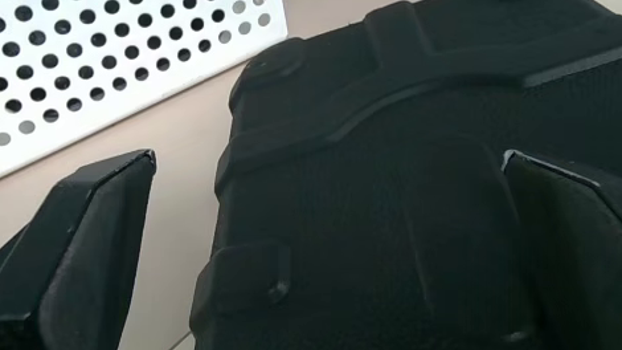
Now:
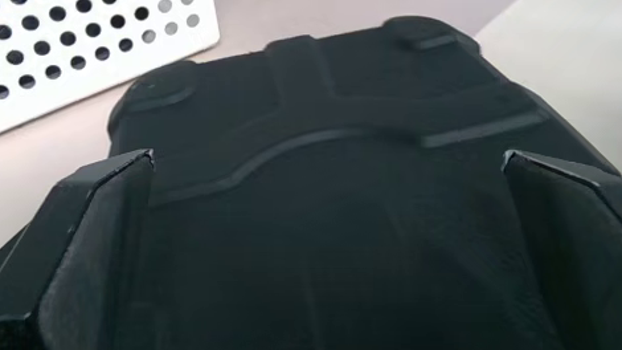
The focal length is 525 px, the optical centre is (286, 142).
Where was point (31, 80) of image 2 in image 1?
[122, 82]
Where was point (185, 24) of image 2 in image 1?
[257, 23]
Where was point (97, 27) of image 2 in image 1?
[179, 30]
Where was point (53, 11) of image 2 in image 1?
[141, 18]
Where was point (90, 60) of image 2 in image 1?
[173, 61]
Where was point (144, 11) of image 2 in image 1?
[221, 13]
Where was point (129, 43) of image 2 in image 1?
[207, 43]
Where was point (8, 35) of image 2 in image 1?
[103, 42]
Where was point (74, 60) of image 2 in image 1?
[160, 62]
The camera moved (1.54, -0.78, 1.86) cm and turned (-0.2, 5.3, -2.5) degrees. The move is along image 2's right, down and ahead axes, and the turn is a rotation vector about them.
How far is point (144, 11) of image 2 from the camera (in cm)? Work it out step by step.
In image 1: (221, 13)
Lens distortion: small
Without the rotation = (221, 13) rotated by (0.2, -5.3, 2.5) degrees = (177, 5)
Shift in x = 177 - 144 = 33 px
Pixels from centre = 177 - 286 = -109 px
Depth = (focal length · move right - pixels from centre · move ahead) / shift = (525 · 1.54 - (-109) · 1.86) / 33 = (808.5 - (-202.74)) / 33 = 1011.24 / 33 = 30.6 cm
